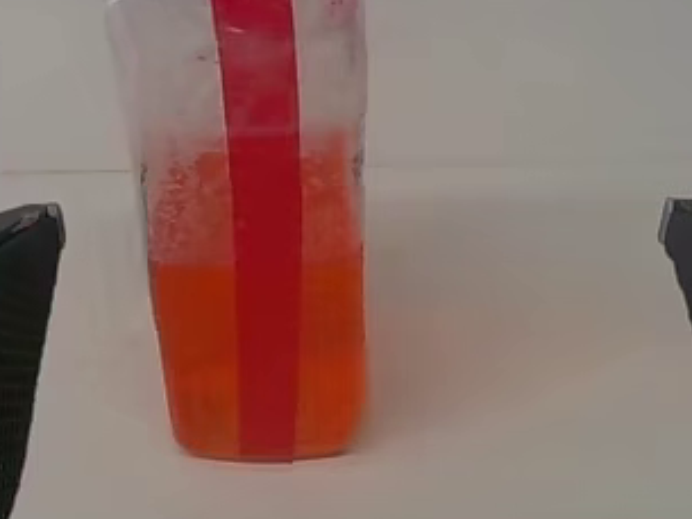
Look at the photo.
The orange drink seen at (248, 354) appears at a camera distance of 0.176 m.
The additional distance from the camera to point (259, 434), beyond point (187, 259), is 0.026 m.
Of the pair point (180, 449) and point (248, 71), the one farther out is point (180, 449).
The depth of point (416, 361) is 0.218 m.
The distance between the camera and point (355, 227) comes out to 0.168 m.
The distance from point (259, 434) to the orange drink seen at (248, 354) is 0.022 m.
The camera sees point (132, 35) at a depth of 0.139 m.
